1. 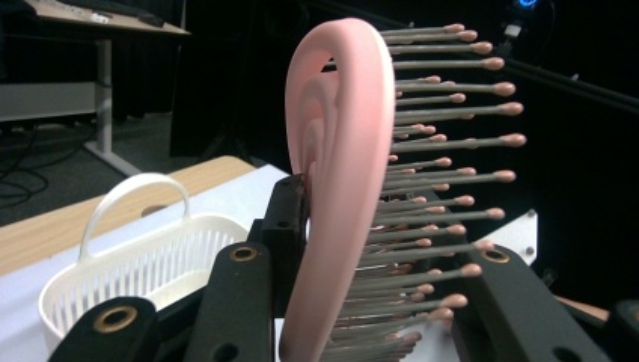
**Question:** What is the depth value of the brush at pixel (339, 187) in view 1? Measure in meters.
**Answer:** 0.051

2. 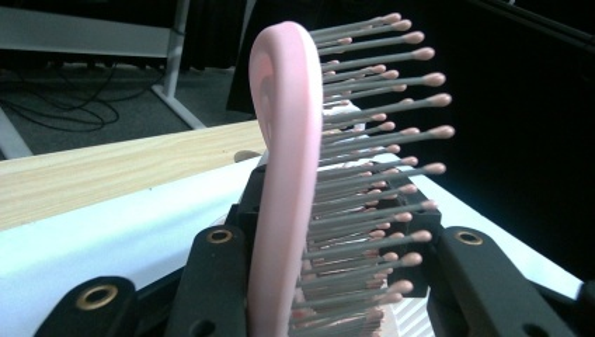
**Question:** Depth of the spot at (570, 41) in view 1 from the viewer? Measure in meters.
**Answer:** 1.035

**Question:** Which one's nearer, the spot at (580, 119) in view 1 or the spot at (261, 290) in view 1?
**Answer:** spot at (261, 290) in view 1

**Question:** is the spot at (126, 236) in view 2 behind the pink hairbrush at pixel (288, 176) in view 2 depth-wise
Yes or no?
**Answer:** Yes.

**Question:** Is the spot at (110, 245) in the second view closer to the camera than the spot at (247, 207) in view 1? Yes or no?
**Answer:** Yes.

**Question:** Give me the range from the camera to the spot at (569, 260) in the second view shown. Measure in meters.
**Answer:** 1.068

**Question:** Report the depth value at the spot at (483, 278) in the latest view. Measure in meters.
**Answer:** 0.059

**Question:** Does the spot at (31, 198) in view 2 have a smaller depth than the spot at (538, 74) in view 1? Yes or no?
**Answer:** Yes.

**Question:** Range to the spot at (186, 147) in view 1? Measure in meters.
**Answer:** 1.654

